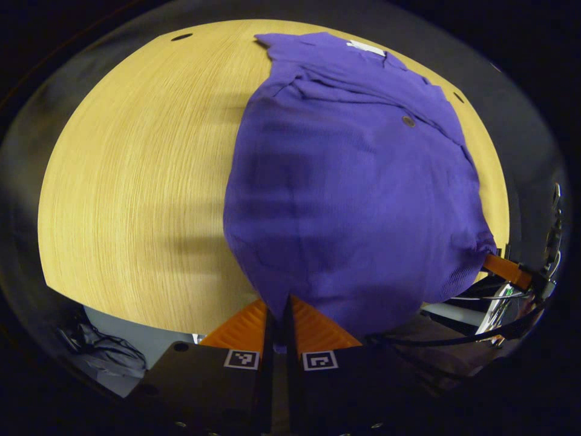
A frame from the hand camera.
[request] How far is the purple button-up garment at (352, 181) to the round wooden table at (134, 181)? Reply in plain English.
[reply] Close to 23.2 cm.
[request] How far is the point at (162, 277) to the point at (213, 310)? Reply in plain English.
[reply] Close to 6.4 cm.
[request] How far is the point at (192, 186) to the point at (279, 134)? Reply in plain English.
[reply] Close to 10.5 cm.
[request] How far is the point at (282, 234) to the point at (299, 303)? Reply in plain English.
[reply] Close to 6.8 cm.
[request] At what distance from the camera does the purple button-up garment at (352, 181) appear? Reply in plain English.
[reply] Estimated at 17.8 cm.
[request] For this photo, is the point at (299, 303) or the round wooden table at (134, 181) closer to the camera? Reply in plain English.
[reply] The point at (299, 303) is closer.
